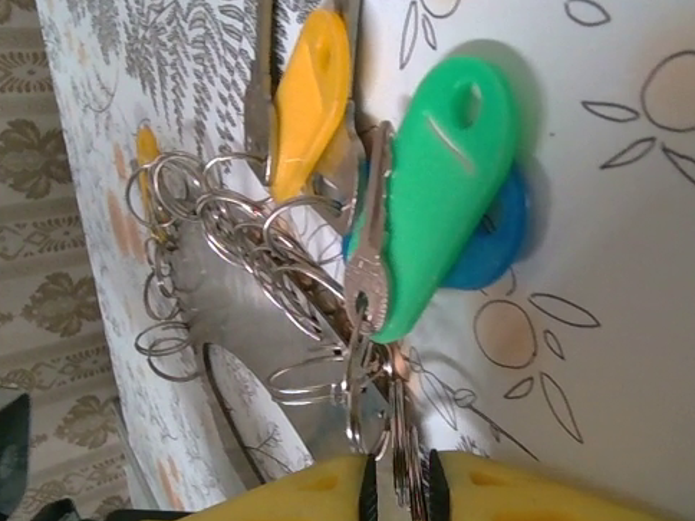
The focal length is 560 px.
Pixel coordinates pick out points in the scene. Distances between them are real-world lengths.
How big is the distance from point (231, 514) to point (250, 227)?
9.3 centimetres

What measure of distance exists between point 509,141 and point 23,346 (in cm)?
58.9

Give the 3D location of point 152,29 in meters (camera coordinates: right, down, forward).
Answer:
(-0.065, -0.078, 0.194)

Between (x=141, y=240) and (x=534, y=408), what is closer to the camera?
(x=534, y=408)

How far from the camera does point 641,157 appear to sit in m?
0.06

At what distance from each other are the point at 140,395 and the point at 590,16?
41.8 centimetres

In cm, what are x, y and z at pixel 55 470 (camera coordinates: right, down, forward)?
(-30.6, 22.1, 61.2)

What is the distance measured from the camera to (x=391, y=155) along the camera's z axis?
9.0cm

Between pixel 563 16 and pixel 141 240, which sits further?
pixel 141 240

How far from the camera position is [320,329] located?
0.433ft

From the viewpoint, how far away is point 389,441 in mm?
116

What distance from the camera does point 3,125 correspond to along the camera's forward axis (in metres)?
0.48

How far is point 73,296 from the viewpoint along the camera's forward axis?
561 millimetres

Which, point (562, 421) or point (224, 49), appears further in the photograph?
point (224, 49)

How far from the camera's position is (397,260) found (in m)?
0.09

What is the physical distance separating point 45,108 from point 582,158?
1.729ft

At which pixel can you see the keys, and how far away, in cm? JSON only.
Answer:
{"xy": [444, 193], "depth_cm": 8.0}

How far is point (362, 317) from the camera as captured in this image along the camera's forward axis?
10.2 cm
